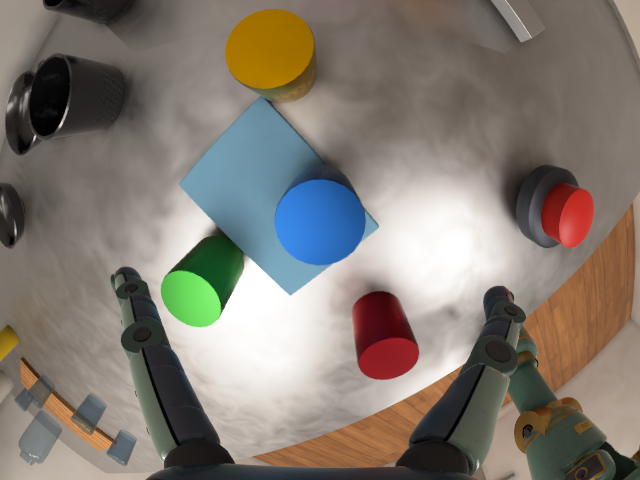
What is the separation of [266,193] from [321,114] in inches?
3.80

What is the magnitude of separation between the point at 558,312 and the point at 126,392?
2500mm

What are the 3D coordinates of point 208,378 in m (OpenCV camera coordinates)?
(-0.186, 0.232, 0.395)

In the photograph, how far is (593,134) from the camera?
0.24m

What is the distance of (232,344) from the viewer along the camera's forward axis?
0.36 metres

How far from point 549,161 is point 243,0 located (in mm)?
408

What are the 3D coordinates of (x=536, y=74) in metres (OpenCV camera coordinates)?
(0.264, -0.202, 0.219)

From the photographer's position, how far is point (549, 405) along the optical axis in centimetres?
35.7

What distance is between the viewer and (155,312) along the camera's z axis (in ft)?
0.21

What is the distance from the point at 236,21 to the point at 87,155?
0.25 m

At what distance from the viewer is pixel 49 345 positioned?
41.3cm

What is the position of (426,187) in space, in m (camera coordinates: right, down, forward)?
(0.115, -0.056, 0.278)

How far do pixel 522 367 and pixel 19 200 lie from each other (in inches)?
42.20

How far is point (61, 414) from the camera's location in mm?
553

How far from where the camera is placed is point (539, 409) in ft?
1.18

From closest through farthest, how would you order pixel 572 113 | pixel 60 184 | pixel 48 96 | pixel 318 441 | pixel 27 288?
pixel 48 96, pixel 572 113, pixel 60 184, pixel 27 288, pixel 318 441

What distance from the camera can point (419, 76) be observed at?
0.770 ft

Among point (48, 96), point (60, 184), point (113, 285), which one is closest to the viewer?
point (113, 285)

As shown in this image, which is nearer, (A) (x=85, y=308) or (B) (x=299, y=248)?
(B) (x=299, y=248)

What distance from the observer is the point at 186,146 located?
0.26 meters

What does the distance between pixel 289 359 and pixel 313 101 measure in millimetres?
334

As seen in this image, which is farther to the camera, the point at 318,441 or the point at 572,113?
the point at 318,441

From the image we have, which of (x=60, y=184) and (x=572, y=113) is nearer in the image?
(x=572, y=113)
